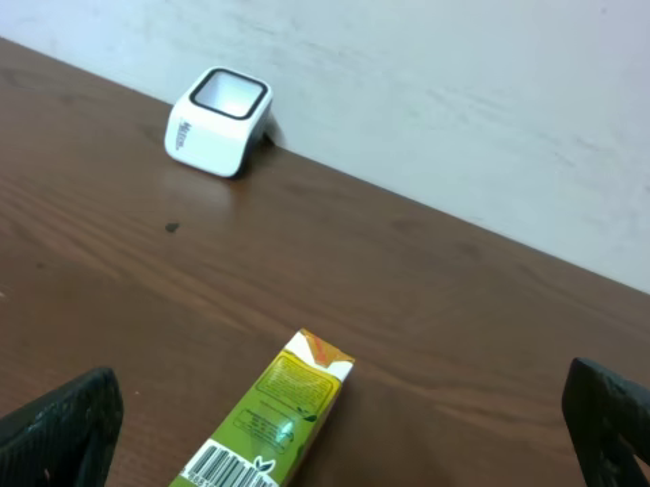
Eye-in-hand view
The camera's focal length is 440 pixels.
forward reach from fingertips to the barcode (cm) = 6
the barcode side relative to gripper (left/right) = left
the barcode vertical displacement from fingertip boresight, wrist camera (cm) = 9 down
